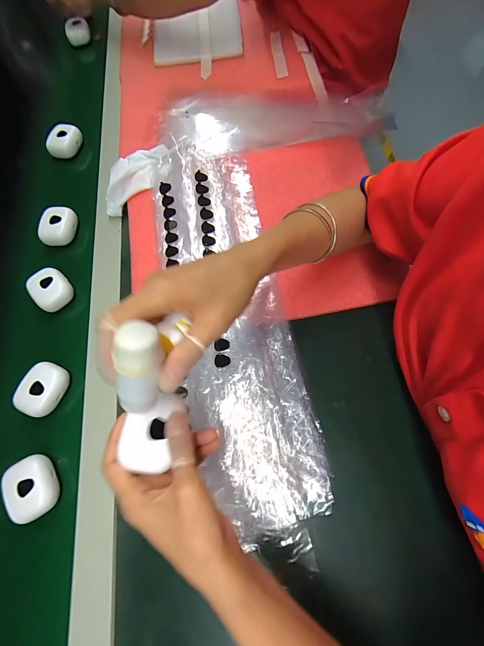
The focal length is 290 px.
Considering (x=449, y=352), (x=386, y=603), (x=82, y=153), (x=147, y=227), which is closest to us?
(x=449, y=352)

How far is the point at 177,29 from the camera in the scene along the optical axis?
1.682 feet

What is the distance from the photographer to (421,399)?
26.4 centimetres

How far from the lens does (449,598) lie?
25.1 cm

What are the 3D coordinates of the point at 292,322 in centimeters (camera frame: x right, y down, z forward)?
(6.1, -0.1, 35.2)

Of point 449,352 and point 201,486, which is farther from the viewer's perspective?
point 449,352

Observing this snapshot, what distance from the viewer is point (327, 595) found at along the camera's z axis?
264mm

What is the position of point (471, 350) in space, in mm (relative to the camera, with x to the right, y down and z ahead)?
(164, 20, 208)

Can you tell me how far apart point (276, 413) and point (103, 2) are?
74.9cm

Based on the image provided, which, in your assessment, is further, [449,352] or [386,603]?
[386,603]

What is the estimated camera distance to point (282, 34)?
0.524 m

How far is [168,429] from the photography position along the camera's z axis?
0.713ft

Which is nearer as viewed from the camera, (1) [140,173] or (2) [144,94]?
(1) [140,173]

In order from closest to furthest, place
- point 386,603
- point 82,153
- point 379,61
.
point 386,603 → point 82,153 → point 379,61

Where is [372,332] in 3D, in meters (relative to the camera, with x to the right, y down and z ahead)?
(0.152, 0.011, 0.339)

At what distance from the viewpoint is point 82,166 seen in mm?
505

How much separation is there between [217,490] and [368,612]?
6.54 inches

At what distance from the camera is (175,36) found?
0.526m

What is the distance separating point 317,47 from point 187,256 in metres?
0.476

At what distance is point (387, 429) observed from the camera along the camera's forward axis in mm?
309

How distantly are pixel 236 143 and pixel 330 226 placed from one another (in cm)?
25.9

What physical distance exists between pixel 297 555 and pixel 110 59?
33.56 inches
